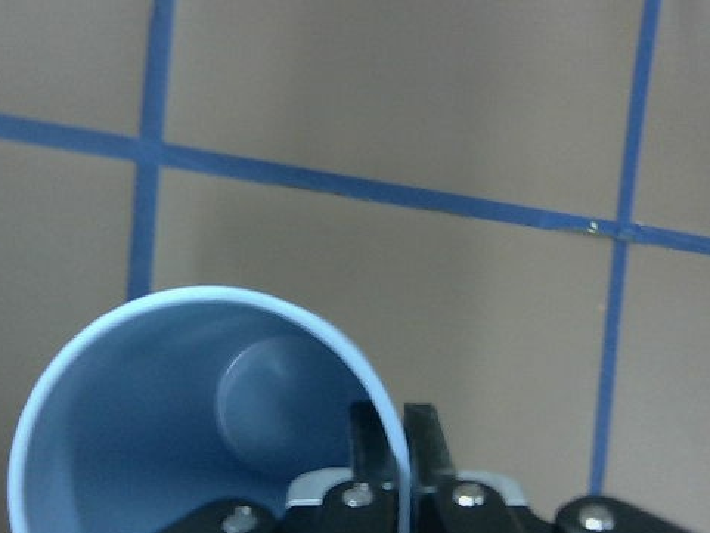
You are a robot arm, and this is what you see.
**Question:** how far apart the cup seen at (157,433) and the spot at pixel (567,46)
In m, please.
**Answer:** They're about 0.273 meters apart.

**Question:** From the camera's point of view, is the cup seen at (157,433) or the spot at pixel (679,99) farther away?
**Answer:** The spot at pixel (679,99), it's more distant.

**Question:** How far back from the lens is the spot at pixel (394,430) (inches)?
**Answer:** Looks like 6.0 inches.

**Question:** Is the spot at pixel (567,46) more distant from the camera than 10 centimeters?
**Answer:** yes

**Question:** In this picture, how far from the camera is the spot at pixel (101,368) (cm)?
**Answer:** The camera is 17.6 centimeters from the spot at pixel (101,368).

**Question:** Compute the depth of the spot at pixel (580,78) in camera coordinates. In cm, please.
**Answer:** Somewhere near 35.7 centimeters.

